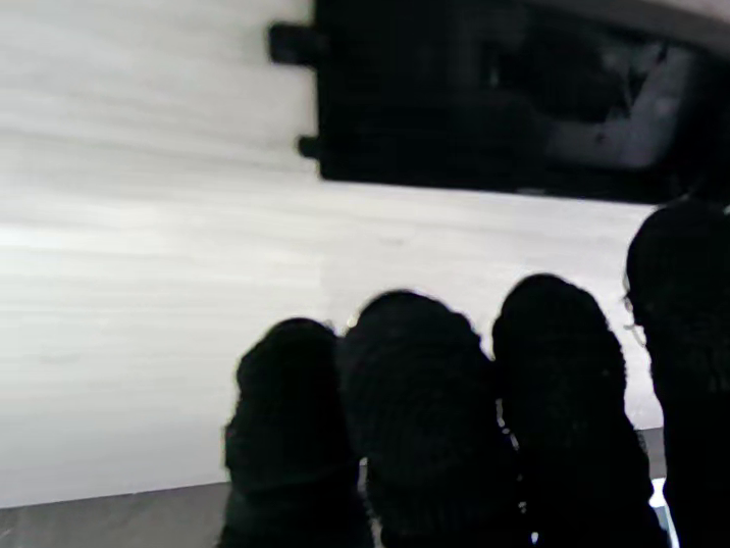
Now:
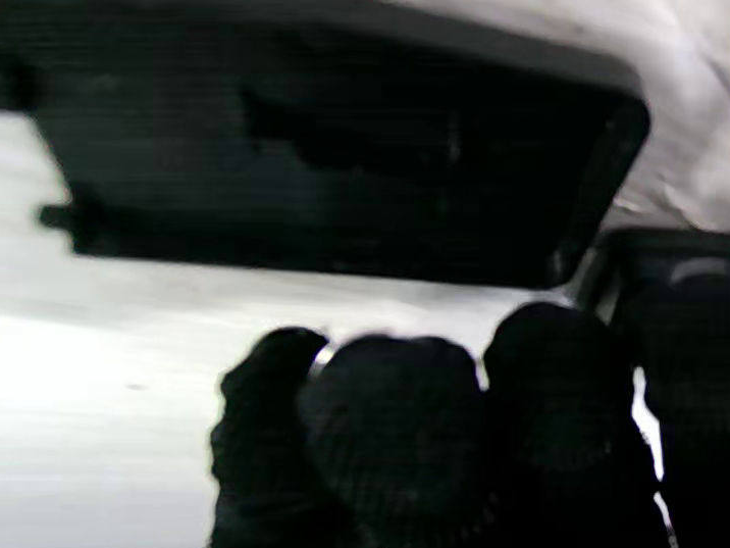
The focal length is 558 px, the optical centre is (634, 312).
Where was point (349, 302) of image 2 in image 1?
[514, 230]
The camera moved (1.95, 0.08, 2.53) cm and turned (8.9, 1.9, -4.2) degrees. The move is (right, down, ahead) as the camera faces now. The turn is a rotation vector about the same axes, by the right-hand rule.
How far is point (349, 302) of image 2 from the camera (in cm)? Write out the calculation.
In image 1: (514, 230)
Lens distortion: small
Without the rotation = (514, 230) rotated by (-8.9, -1.9, 4.2) degrees = (499, 308)
Disparity in x = 499 - 349 = 150 px
Pixels from centre = 499 - 634 = -135 px
Depth = (focal length * move right - pixels from centre * move ahead) / disparity = (558 * 1.95 - (-135) * 2.53) / 150 = (1088.1 - (-341.55)) / 150 = 1429.65 / 150 = 9.5 cm
